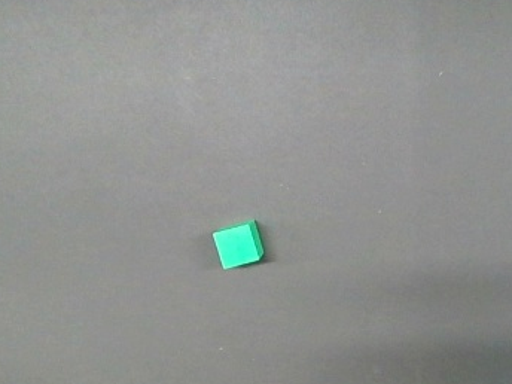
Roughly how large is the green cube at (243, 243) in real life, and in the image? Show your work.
Actual size ~ 4.1 cm
Edge pixels: (217, 251), (259, 239)
Size in the image = sqrt((259 - 217)**2 + (251 - 239)**2) = 44 px
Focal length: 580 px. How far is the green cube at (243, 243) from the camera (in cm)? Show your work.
Depth = focal length * actual size / size in the image = 580 * 4.1 / 44 = 54.0 cm
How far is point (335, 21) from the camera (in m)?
0.51
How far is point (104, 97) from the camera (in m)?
0.54
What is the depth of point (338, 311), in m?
0.57
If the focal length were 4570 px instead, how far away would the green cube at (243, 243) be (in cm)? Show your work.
Depth = focal length * actual size / size in the image = 4570 * 4.1 / 44 = 425.8 cm
